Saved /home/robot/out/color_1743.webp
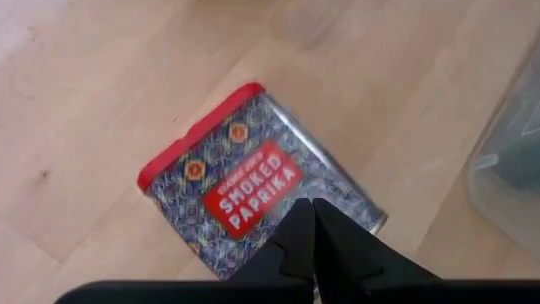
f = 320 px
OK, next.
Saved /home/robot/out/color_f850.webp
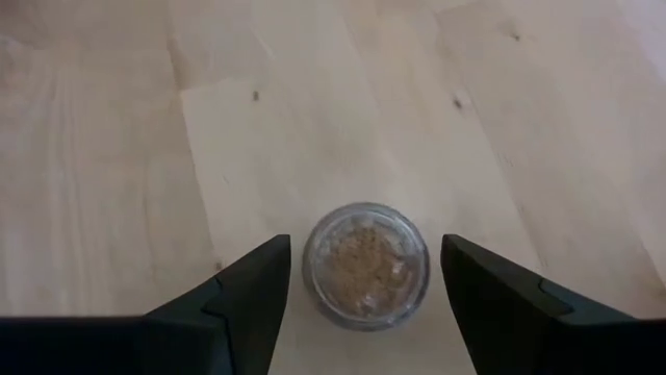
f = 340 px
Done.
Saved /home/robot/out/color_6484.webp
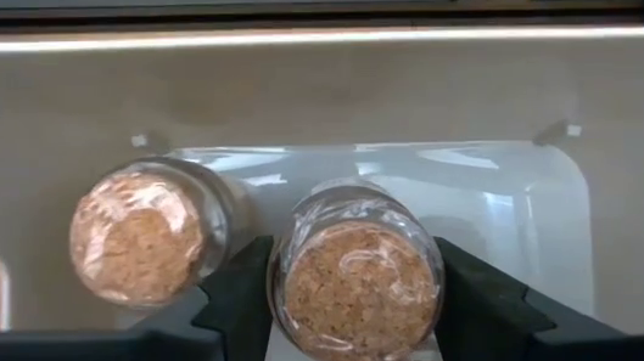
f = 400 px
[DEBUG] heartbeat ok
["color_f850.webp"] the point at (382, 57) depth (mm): 171
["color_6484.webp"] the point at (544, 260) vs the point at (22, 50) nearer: point at (22, 50)
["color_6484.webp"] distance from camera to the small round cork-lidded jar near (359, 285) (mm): 81
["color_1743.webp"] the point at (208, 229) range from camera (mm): 120
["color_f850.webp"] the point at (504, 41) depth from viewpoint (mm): 172
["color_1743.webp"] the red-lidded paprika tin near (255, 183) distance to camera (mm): 127
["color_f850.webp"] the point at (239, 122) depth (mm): 165
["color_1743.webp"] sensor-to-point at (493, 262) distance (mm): 171
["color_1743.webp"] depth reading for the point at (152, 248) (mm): 153
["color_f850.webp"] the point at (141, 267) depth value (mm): 150
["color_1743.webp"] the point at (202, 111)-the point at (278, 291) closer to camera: point at (278, 291)
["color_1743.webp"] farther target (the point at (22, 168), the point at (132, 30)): point at (132, 30)
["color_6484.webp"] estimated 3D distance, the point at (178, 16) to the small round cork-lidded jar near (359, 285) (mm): 119
